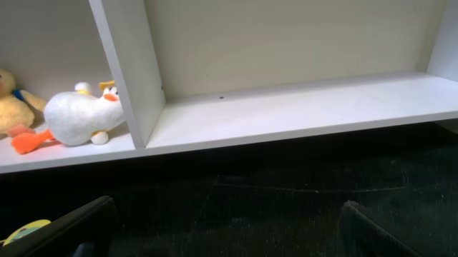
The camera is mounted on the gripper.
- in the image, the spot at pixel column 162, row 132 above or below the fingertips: above
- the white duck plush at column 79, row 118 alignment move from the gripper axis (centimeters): 20.4 to the left and 6.0 down
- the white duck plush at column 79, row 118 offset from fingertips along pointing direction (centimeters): 20.8
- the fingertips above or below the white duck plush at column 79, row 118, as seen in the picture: below
